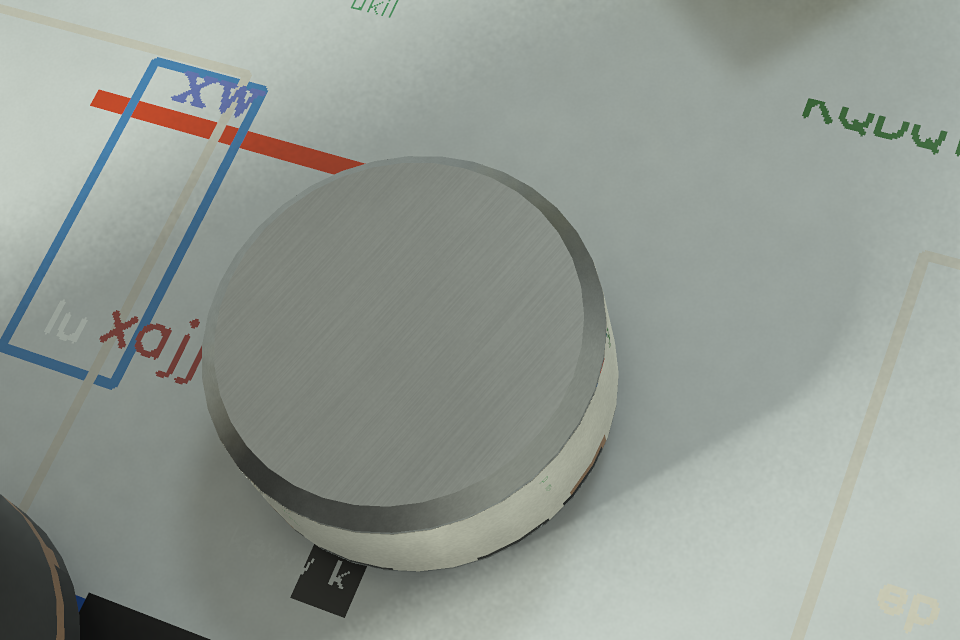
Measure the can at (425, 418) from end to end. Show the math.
Real size ≈ 8.8 cm
Opposite edges: (350, 168), (469, 563)
Apparent size = sqrt((469 - 350)^2 + (563 - 168)^2) = 413 px
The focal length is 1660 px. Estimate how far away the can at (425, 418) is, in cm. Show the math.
Distance from the camera = focal length * real size / apparent size = 1660 * 8.8 / 413 = 35.4 cm
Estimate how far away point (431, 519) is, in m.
0.322
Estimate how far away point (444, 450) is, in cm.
32.5
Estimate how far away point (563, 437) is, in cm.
32.5
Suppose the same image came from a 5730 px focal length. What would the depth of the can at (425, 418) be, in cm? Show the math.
Distance from the camera = focal length * real size / apparent size = 5730 * 8.8 / 413 = 122.1 cm
